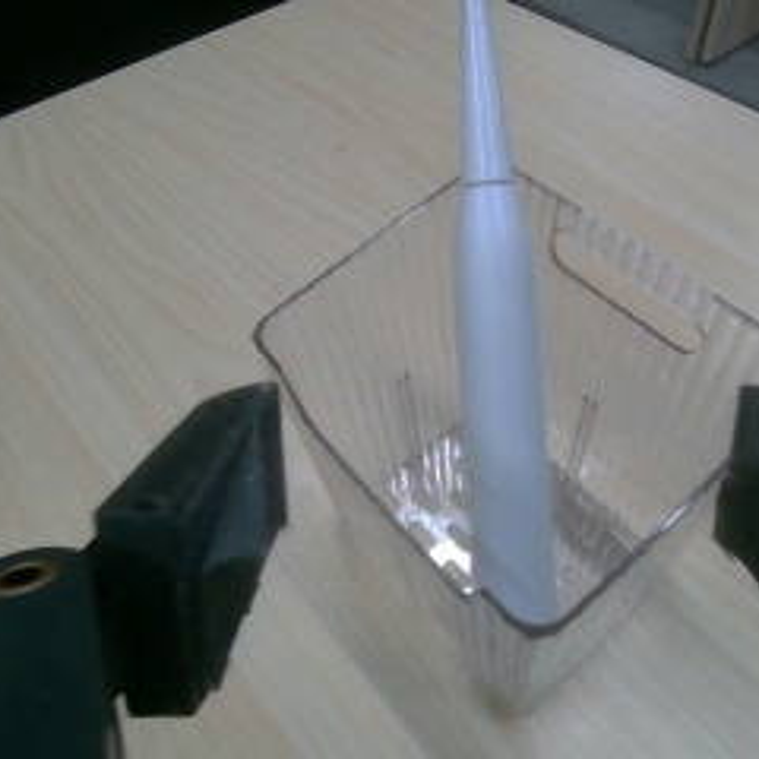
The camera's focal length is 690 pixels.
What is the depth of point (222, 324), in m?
0.325
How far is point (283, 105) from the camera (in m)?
0.438
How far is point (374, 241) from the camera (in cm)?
19.3
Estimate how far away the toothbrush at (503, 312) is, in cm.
19.2
